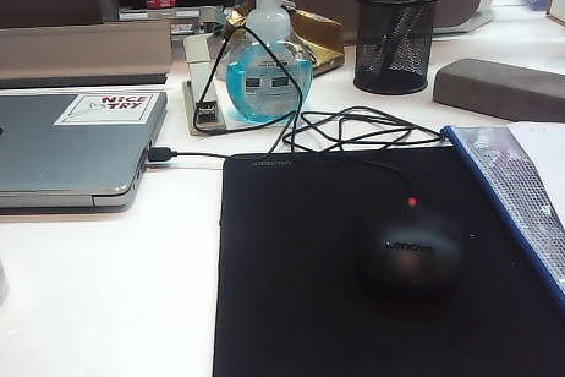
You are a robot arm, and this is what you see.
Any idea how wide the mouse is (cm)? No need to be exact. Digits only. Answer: 6
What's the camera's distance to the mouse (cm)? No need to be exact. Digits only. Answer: 32
